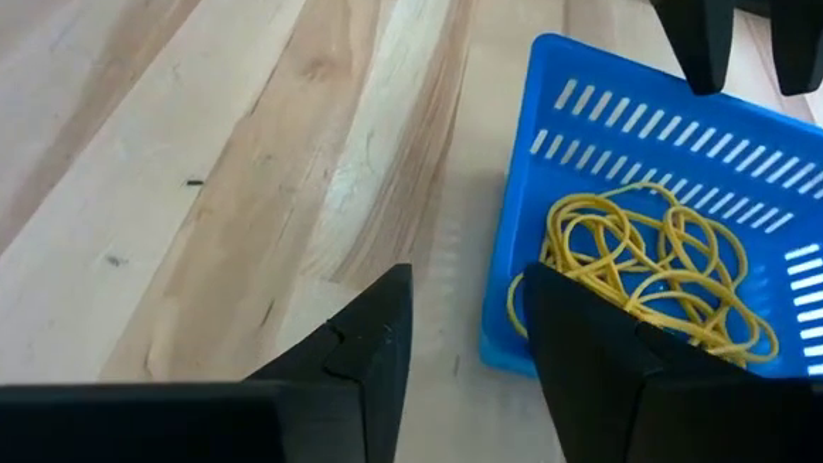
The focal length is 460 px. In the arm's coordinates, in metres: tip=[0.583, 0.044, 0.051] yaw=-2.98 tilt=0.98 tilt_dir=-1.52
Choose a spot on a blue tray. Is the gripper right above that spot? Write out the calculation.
Blue tray: pixel (786, 180)
Going straight down, the gripper lands at: (435, 361)
Error right in the picture ≈ 0.142 m
Error up in the picture ≈ 0.073 m
Picture right, in the arm's axes = (cos(yaw), sin(yaw)) = (cos(-2.98), sin(-2.98)) = (-0.987, -0.161)
Picture up, in the arm's axes = (-sin(yaw), cos(yaw)) = (0.161, -0.987)
Move = error right · picture right + error up · picture up = 0.142 · (-0.987, -0.161) + 0.073 · (0.161, -0.987) = (-0.128, -0.095) m
Goal = tip + move = (0.583, 0.044) + (-0.128, -0.095) = (0.455, -0.051) m
Length of the move = √((-0.128)² + (-0.095)²) = 0.159 m
Lined up (within 0.02 m)? 0.159 ≥ 0.02, so no
